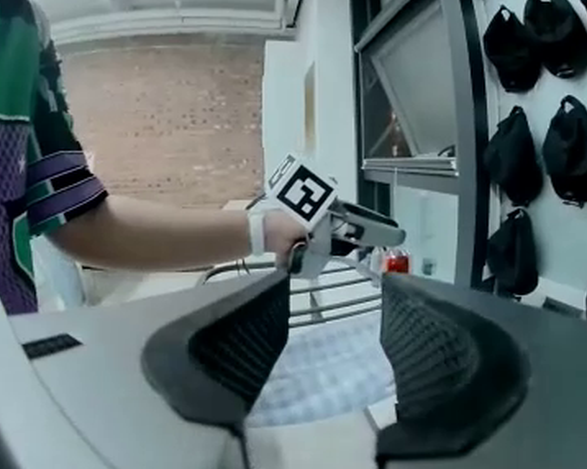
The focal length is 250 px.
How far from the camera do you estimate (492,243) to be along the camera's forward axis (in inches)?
24.97

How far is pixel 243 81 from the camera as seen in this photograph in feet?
7.505

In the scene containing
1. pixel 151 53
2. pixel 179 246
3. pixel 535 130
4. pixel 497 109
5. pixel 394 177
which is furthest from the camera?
pixel 151 53

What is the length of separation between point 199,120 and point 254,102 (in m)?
0.622

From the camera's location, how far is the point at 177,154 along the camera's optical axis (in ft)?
8.035

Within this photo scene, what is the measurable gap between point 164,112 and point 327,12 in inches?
76.80

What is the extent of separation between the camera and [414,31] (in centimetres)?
86.2

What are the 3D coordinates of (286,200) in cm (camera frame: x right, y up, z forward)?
(-0.9, 4.0, 30.2)

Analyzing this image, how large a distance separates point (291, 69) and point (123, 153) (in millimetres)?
2109

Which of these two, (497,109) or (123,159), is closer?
(497,109)

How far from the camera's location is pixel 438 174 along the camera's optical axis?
0.802 meters

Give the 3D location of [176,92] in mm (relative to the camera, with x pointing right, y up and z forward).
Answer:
(-1298, 1396, 2245)

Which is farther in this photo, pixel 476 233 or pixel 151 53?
pixel 151 53

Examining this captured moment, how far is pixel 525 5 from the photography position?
27.3cm

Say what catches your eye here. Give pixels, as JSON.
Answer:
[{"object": "garment", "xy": [315, 373]}]

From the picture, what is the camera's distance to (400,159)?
105.1 centimetres

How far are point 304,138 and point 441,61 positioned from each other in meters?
0.913

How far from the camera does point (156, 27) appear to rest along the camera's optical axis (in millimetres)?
1817
